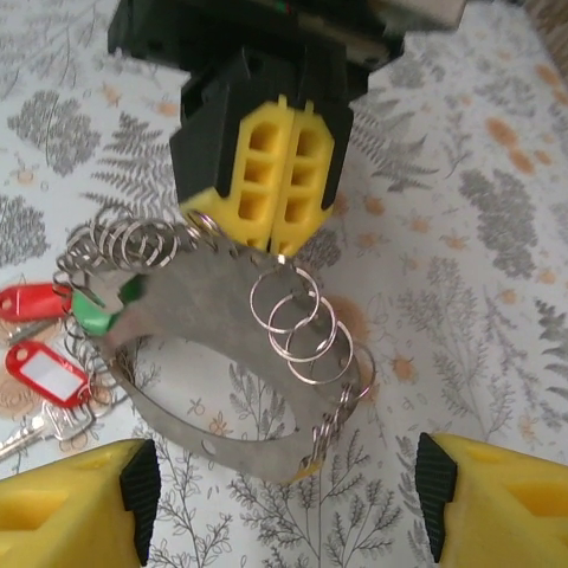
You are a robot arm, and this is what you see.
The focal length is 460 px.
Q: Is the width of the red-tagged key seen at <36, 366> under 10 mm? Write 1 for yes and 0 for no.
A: 0
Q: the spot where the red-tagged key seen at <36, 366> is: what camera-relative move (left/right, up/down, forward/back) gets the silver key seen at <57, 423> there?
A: 15 mm to the left, 28 mm up and 8 mm forward.
